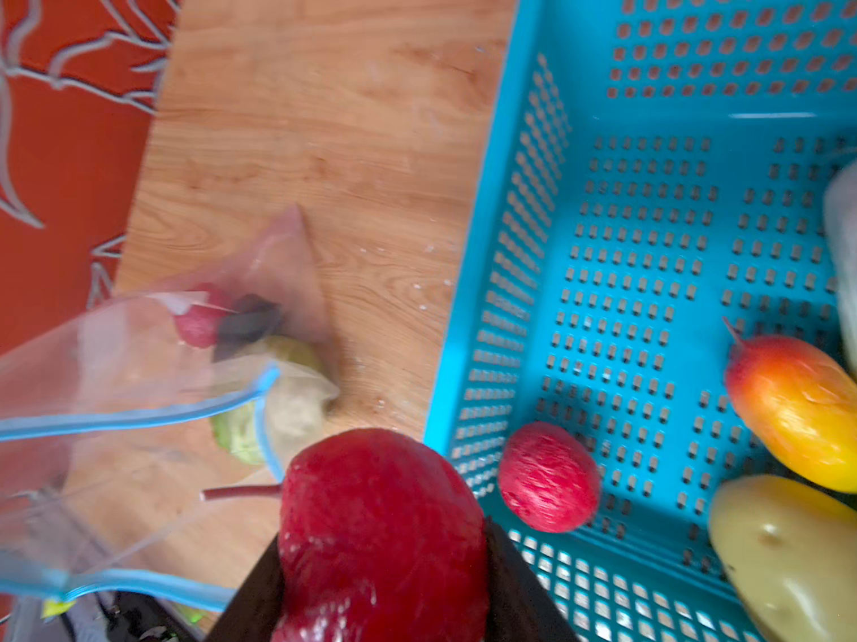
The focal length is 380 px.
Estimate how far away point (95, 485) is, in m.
0.493
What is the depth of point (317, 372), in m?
0.343
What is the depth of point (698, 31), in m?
0.210
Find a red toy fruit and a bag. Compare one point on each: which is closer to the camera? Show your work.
Red toy fruit: at (551, 483), depth ≈ 21.9 cm
Bag: at (76, 518), depth ≈ 50.4 cm
Compare the depths: 21.9 < 50.4
Answer: red toy fruit
